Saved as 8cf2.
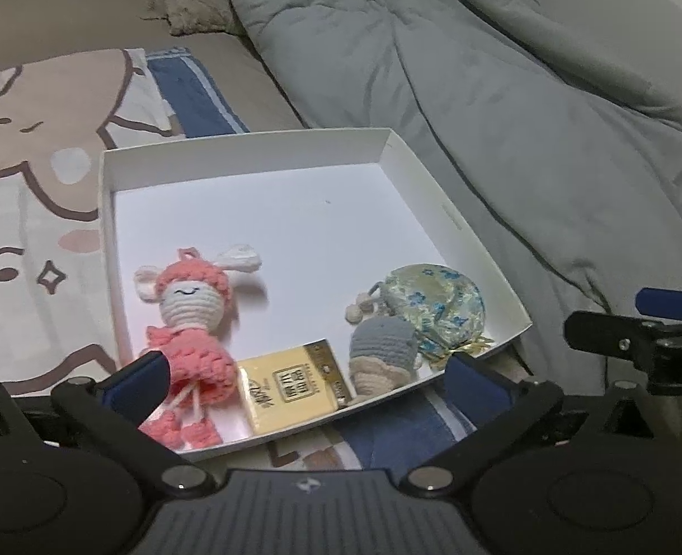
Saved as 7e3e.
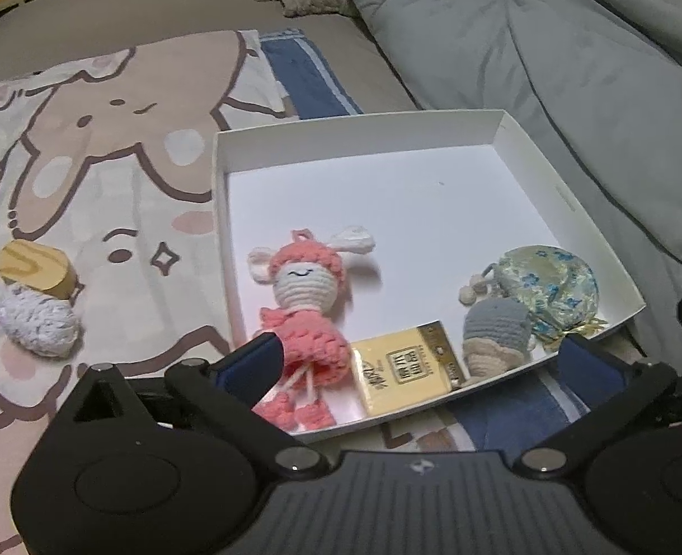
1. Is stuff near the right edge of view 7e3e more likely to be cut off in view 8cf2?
no
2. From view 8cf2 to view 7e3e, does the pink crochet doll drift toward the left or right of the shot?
right
